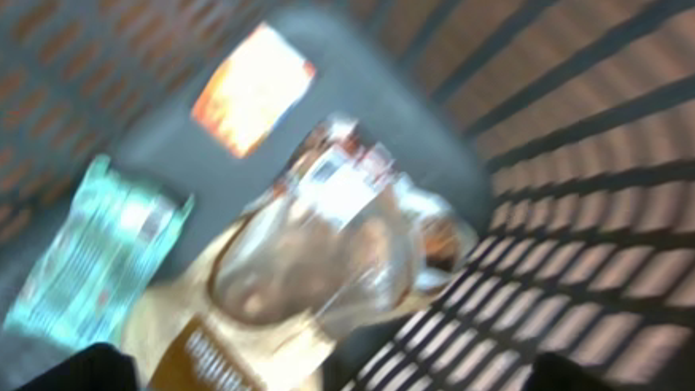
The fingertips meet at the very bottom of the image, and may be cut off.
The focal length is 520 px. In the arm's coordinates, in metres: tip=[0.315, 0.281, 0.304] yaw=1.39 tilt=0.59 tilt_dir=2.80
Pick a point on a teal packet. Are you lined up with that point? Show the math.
Teal packet: pixel (96, 267)
Where the gripper would land: (284, 292)
Error right in the picture ≈ -0.125 m
Error up in the picture ≈ 0.014 m
Picture right, in the arm's axes = (cos(yaw), sin(yaw)) = (cos(1.39), sin(1.39)) = (0.180, 0.984)
Picture up, in the arm's axes = (-sin(yaw), cos(yaw)) = (-0.984, 0.180)
Move = error right * picture right + error up * picture up = -0.125 * (0.180, 0.984) + 0.014 * (-0.984, 0.180) = (-0.036, -0.120) m
New position = tip + move = (0.315, 0.281) + (-0.036, -0.120) = (0.279, 0.161) m
Length of the move = sqrt((-0.036)^2 + (-0.120)^2) = 0.125 m
Lined up (within 0.02 m)? 0.125 >= 0.02, so no
